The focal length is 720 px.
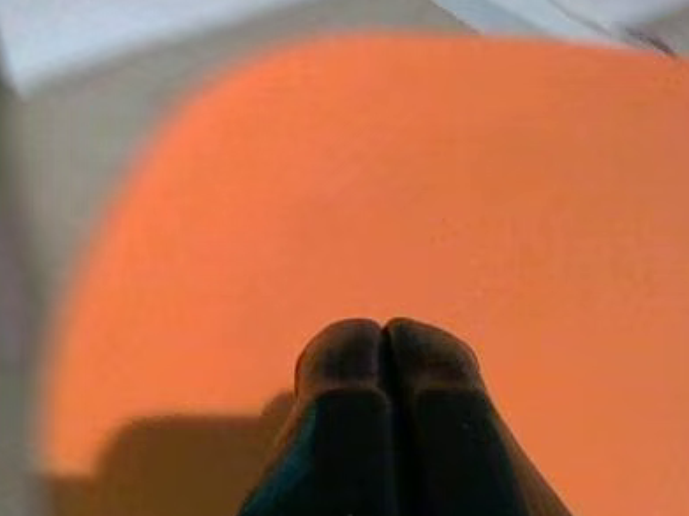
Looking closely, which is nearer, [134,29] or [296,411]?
[296,411]

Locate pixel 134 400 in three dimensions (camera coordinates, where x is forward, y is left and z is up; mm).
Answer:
(125, 38, -26)

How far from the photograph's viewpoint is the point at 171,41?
28.4cm

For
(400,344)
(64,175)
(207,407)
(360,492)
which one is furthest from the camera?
(64,175)

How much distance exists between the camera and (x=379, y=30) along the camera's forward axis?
0.276 m

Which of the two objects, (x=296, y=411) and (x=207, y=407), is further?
(x=207, y=407)

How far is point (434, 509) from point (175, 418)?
7.2 cm

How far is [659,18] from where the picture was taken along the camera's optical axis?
27.1 cm

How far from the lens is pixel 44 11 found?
316 millimetres

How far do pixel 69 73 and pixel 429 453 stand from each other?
253 millimetres

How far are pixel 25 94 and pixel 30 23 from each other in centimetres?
6.4

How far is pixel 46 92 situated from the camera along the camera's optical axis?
0.262 metres

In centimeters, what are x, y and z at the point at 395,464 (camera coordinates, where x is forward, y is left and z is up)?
(6.7, -0.5, -2.0)

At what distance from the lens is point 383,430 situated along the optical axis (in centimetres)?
6.9

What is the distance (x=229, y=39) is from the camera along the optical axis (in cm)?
28.1

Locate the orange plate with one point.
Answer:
(598, 233)

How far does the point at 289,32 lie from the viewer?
0.281m

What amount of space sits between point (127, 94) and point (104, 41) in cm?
5.0
